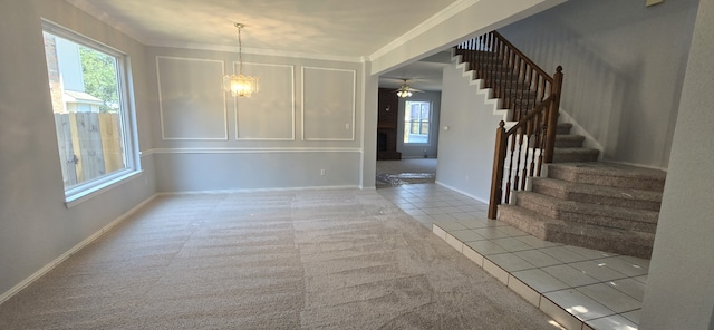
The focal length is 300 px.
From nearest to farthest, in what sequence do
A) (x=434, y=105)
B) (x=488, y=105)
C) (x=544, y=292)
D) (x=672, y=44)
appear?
1. (x=544, y=292)
2. (x=672, y=44)
3. (x=488, y=105)
4. (x=434, y=105)

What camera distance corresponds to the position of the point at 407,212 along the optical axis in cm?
432

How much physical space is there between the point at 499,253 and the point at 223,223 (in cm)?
310

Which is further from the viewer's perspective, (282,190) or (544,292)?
(282,190)

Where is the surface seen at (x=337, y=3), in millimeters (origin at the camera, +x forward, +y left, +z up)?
(2916, 189, 1563)

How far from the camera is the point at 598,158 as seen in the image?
4.20 meters

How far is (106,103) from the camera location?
374cm

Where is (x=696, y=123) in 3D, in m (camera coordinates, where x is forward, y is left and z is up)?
(1.28, -1.45, 0.18)

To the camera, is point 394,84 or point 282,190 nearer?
point 282,190

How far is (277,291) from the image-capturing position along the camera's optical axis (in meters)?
2.28

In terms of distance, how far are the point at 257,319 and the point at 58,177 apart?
2328 millimetres

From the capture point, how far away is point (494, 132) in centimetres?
468

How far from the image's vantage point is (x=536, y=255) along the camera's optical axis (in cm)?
271

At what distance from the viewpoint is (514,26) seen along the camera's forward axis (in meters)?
5.70

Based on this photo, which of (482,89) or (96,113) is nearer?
(96,113)

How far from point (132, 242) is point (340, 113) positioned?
12.0 feet

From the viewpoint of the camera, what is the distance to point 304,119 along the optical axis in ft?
17.8

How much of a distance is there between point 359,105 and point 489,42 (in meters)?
2.45

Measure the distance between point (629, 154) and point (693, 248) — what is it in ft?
11.0

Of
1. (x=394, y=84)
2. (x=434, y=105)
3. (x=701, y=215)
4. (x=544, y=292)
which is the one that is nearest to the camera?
(x=701, y=215)

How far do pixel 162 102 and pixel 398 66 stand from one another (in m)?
3.73

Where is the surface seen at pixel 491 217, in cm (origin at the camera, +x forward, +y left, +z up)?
(366, -164, -65)

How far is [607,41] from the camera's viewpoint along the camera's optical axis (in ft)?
13.5
